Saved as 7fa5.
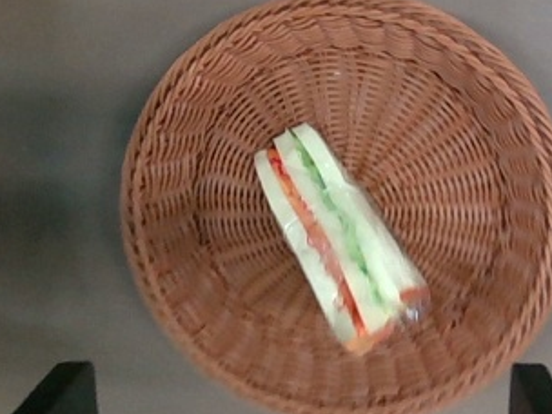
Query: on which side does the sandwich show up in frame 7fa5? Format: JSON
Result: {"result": "right"}
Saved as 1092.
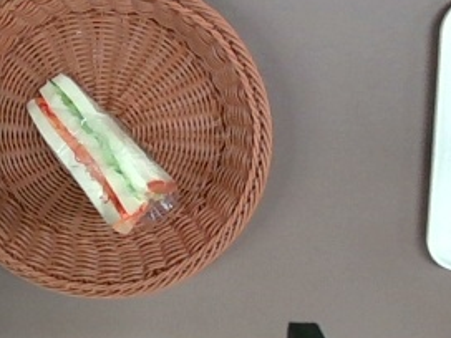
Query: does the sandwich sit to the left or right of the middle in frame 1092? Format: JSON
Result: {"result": "left"}
